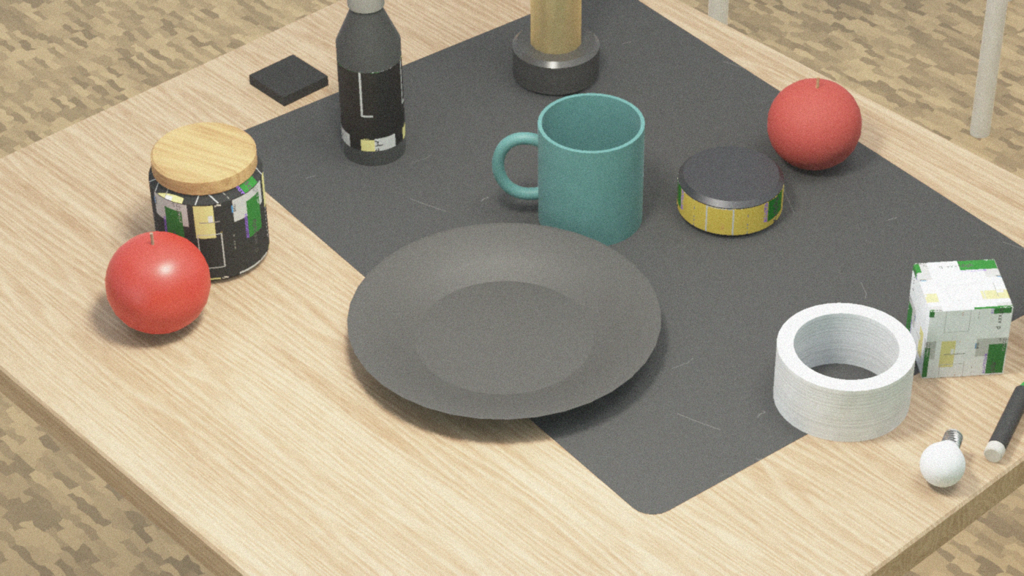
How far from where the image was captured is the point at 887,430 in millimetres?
1669

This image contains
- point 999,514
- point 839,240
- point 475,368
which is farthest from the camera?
point 999,514

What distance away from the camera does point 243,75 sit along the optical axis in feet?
6.736

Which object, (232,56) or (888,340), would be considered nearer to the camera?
(888,340)

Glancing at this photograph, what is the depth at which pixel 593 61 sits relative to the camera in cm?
201.5

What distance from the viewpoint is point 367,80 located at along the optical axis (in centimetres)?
188.9

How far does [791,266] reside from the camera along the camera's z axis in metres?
1.826

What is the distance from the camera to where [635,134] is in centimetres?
185.0

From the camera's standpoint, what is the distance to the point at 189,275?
173.3 cm

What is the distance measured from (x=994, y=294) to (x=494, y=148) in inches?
18.46

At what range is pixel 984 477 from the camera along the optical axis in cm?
163.3

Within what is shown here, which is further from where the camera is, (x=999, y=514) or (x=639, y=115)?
(x=999, y=514)

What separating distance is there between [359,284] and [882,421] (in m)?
0.409

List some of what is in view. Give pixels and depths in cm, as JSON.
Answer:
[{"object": "can", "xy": [730, 191], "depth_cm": 184.7}]

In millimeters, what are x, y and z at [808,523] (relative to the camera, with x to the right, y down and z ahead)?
(203, 161, 1599)

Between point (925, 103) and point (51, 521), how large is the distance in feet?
4.619

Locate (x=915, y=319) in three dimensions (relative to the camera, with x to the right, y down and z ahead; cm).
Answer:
(29.9, 2.3, 172.7)

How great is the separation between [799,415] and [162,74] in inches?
76.58
